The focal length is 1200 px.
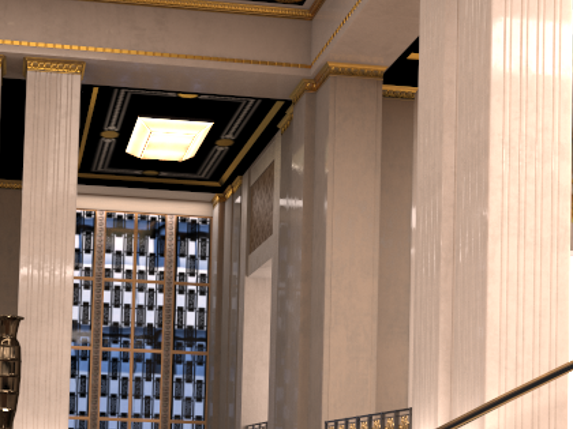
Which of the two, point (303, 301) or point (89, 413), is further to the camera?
point (89, 413)

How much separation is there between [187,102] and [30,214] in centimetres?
364

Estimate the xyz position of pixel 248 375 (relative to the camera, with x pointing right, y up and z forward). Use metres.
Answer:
(-0.63, -2.75, 20.54)

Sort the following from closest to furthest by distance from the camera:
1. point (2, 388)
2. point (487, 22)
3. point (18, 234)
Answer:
point (487, 22)
point (2, 388)
point (18, 234)

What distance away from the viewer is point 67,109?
15.9m

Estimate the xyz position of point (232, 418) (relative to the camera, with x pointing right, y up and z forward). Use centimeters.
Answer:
(-94, -359, 2100)

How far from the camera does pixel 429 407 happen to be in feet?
35.4

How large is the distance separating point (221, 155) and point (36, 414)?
732cm

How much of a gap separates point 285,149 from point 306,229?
7.80 feet

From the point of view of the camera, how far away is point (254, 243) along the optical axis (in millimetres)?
20628

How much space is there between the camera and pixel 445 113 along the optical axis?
36.5ft

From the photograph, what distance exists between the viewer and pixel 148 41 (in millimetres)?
16166

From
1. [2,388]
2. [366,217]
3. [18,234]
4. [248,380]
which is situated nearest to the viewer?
[2,388]

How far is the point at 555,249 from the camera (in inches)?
392

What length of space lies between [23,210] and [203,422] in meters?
8.51

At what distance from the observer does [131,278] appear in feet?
75.6

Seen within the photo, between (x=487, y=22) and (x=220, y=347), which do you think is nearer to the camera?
(x=487, y=22)

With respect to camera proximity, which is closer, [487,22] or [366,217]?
[487,22]

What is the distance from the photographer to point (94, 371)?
22.5 metres

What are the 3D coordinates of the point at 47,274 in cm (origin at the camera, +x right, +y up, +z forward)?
(-308, -75, 1538)

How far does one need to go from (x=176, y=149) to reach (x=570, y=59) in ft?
34.2

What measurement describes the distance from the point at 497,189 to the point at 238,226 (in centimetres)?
1210

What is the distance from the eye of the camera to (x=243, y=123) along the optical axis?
19.2 metres
